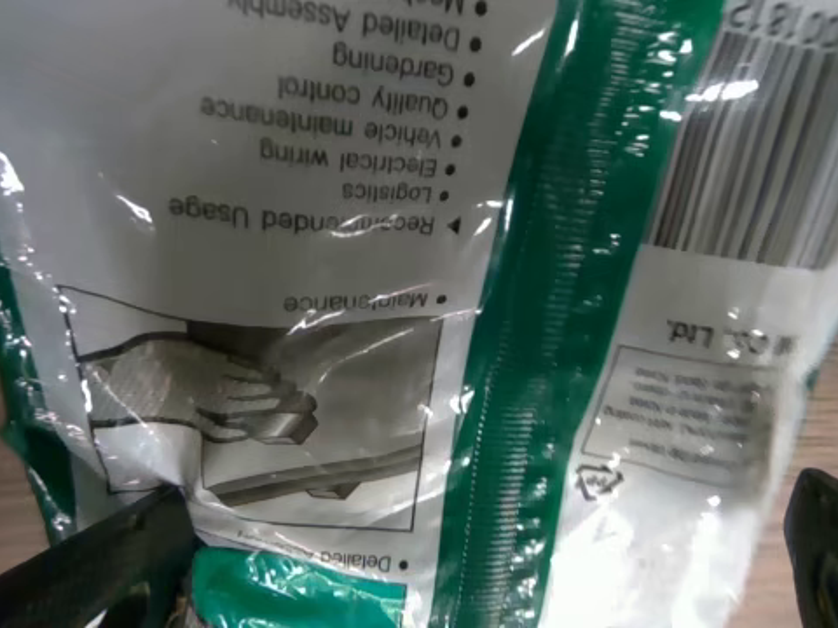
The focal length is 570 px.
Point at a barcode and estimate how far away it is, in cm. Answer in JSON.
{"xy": [783, 133], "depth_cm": 8.7}
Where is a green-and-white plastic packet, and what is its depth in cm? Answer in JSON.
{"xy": [283, 189], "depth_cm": 8.0}
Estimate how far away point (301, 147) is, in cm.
7.8
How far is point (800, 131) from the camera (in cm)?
8.7
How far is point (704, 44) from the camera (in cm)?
8.2
